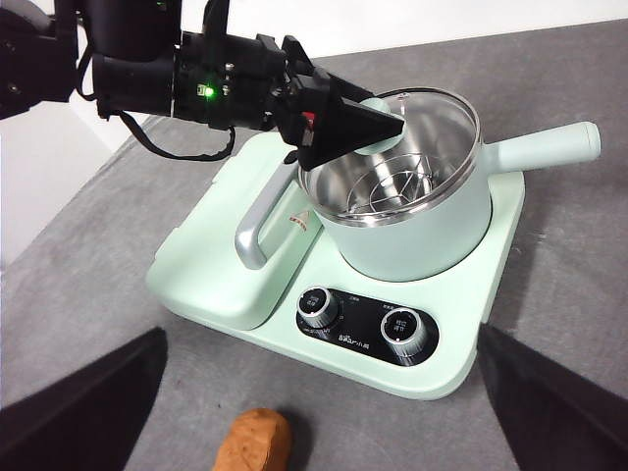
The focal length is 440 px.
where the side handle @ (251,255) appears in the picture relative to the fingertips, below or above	Above.
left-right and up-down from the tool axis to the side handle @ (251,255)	67 mm left / 98 mm down.
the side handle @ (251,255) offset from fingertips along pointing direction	278 mm.
